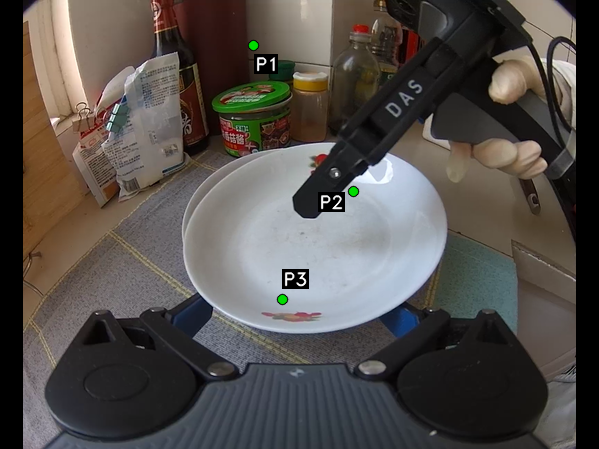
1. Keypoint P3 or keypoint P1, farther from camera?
Keypoint P1 is further away.
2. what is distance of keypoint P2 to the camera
That's 20 cm.
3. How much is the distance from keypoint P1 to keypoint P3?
About 41 cm, straight-line.
